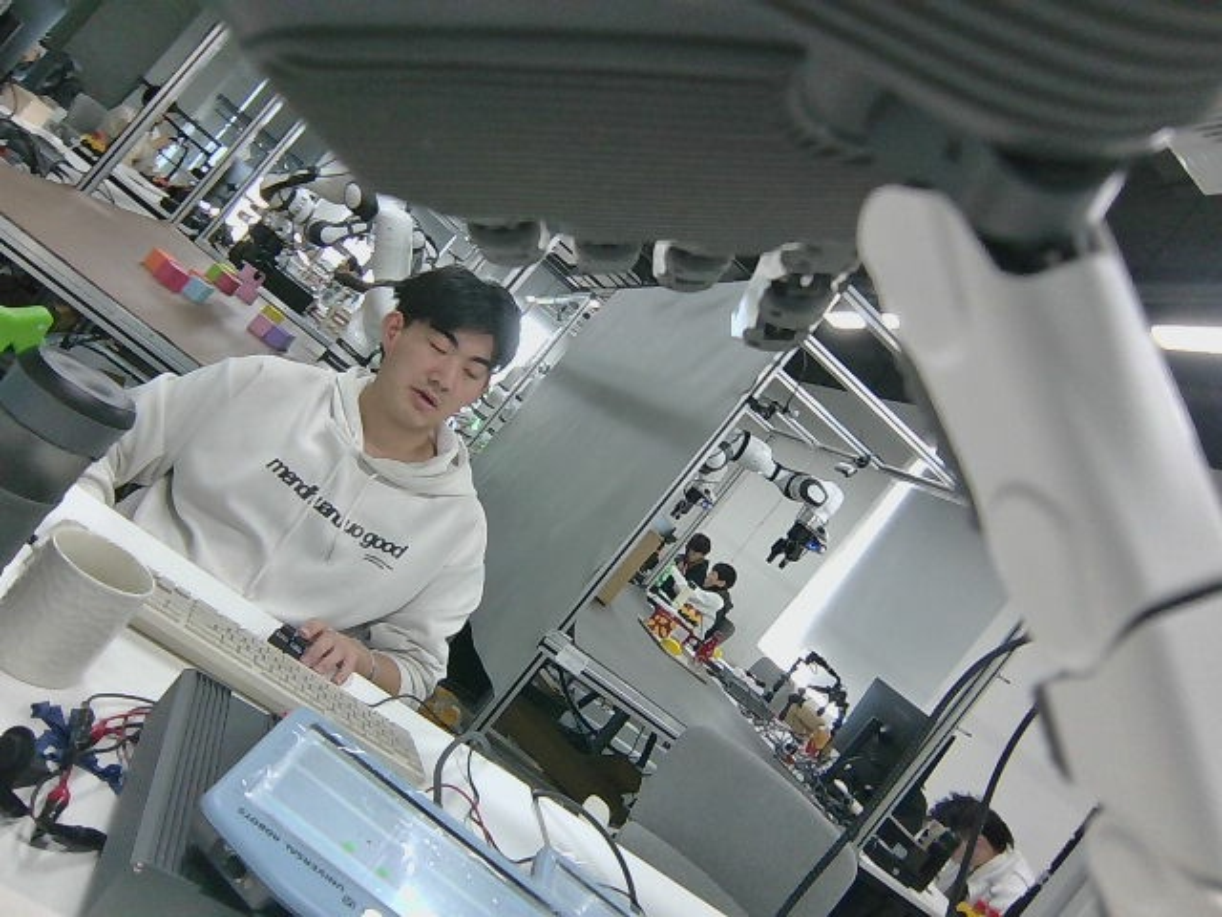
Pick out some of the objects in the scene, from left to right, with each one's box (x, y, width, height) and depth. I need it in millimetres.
white ribbed mug: [0, 525, 155, 163]; 642 mm
dark gray tumbler: [0, 348, 136, 219]; 527 mm
white keyboard: [132, 575, 298, 214]; 845 mm
blue clear plastic case: [200, 709, 369, 208]; 585 mm
gray chair: [619, 726, 238, 191]; 1800 mm

